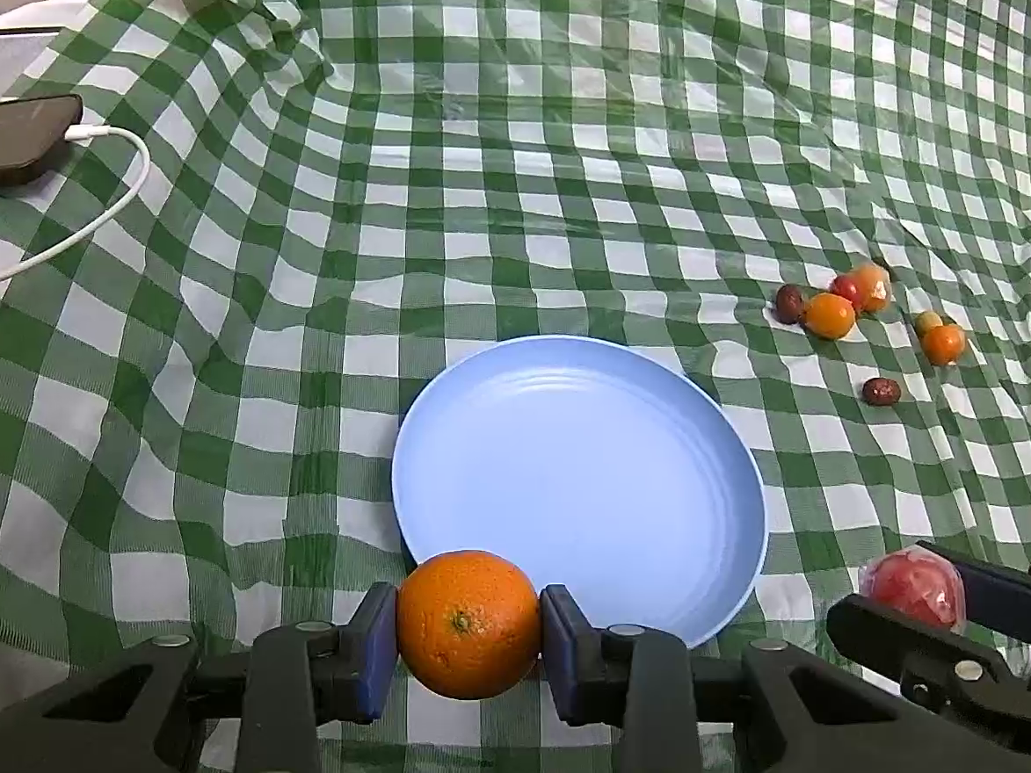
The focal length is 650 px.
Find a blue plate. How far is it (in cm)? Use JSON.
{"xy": [572, 458], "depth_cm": 35.9}
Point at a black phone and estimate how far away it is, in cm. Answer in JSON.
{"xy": [10, 141], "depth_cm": 23.5}
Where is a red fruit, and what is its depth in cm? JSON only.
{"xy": [914, 581], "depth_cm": 14.3}
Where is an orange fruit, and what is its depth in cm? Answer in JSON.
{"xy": [465, 617], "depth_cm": 13.5}
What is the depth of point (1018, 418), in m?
0.414
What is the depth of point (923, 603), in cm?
13.9
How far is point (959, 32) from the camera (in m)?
0.509
